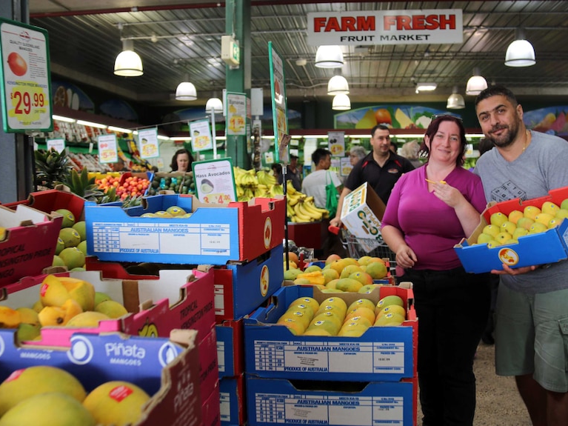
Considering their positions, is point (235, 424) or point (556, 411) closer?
point (235, 424)

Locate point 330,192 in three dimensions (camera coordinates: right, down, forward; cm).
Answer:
(67, -30, 767)

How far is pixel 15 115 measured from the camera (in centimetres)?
234

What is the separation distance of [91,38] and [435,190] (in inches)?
456

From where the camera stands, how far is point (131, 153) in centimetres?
1723

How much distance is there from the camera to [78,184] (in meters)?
3.58

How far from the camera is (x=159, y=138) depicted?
18.2 m

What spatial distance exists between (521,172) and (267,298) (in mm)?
1311

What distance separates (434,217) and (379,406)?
1.11 metres

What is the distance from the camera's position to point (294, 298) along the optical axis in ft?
7.72

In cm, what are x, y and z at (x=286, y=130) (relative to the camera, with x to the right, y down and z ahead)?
(2, -50, 321)

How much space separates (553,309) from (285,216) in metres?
1.26

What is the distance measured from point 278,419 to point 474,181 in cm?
151

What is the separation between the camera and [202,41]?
12296mm

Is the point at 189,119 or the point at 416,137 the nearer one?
the point at 416,137

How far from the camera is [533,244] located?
211 centimetres

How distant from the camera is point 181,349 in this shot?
915 millimetres

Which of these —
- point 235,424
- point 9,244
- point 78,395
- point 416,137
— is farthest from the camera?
point 416,137

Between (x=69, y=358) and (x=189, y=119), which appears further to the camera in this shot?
(x=189, y=119)

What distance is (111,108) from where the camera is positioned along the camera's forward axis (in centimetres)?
1801

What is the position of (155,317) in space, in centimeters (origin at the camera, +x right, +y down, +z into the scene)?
(-28, 22, 115)

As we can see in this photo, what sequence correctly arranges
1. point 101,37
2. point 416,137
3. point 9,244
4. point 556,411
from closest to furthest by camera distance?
point 9,244
point 556,411
point 101,37
point 416,137

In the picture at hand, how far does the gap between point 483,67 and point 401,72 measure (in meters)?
2.36
